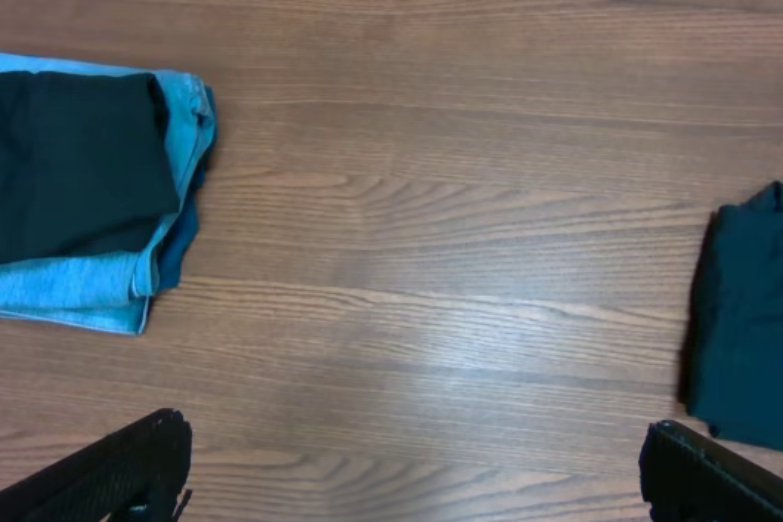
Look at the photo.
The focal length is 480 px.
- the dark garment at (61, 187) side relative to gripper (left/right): left
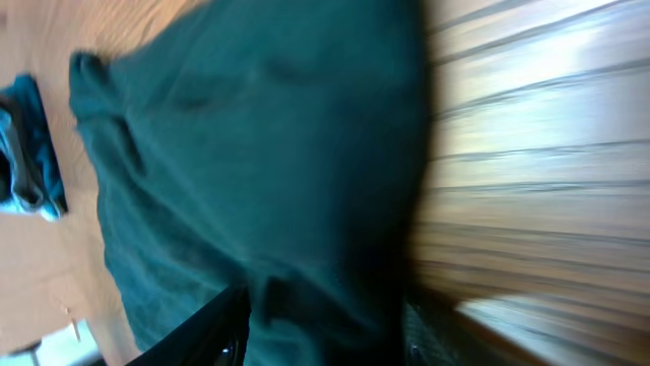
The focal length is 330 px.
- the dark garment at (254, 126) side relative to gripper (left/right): left
